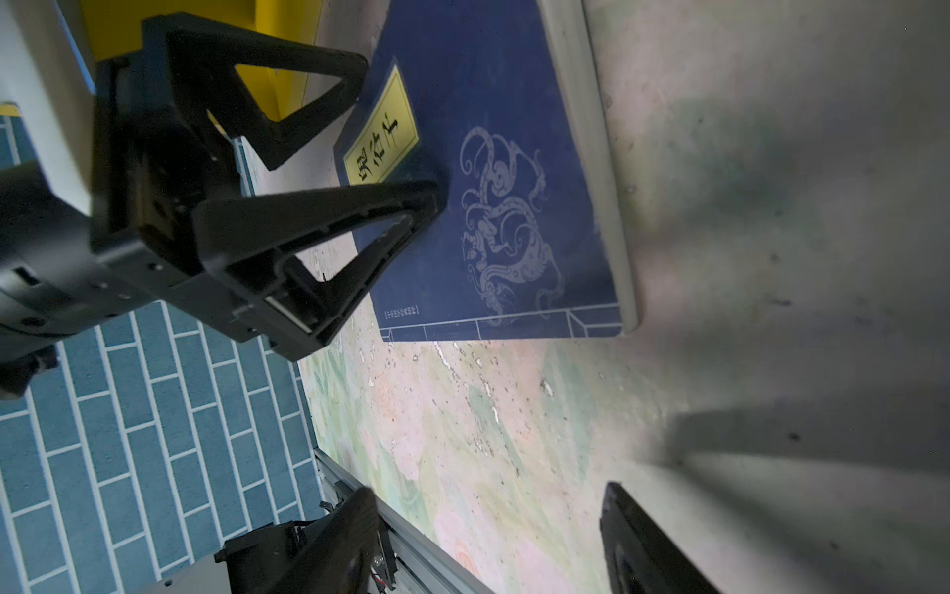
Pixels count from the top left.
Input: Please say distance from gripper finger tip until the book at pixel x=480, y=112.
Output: I'd put it at 11.5 cm.
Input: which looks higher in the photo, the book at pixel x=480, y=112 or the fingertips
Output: The book at pixel x=480, y=112 is higher in the photo.
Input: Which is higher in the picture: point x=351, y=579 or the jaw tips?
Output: In the picture, the jaw tips appear higher than point x=351, y=579.
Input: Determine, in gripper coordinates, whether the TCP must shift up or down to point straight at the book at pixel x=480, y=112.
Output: Move the gripper up.
